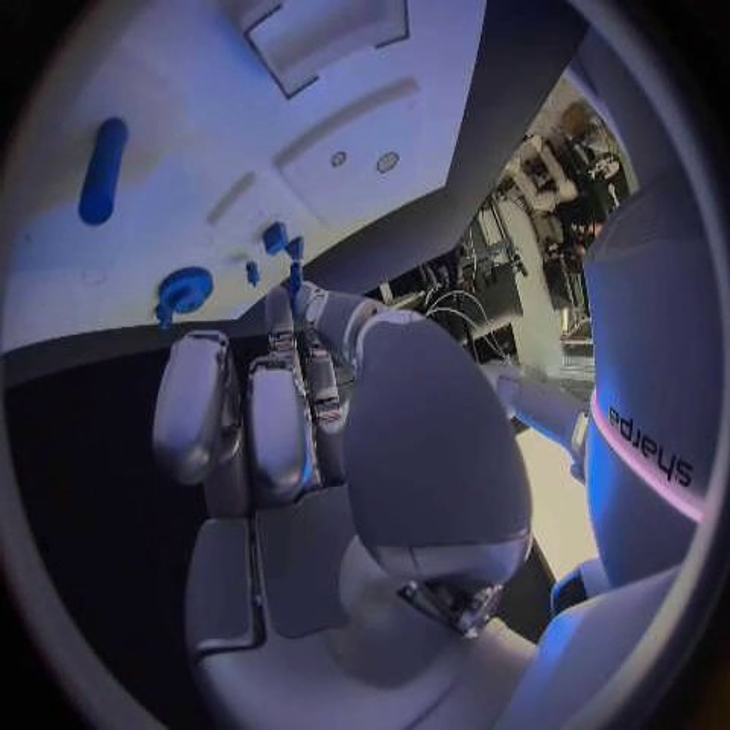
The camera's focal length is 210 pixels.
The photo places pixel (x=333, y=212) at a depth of 19.5 centimetres.
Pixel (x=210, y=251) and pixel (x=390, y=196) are 20.0 centimetres apart.
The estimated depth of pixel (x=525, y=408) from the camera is 37.7 centimetres.
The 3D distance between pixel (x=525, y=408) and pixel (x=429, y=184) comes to 42.7 centimetres.
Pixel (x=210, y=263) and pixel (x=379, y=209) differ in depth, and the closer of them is pixel (x=210, y=263).
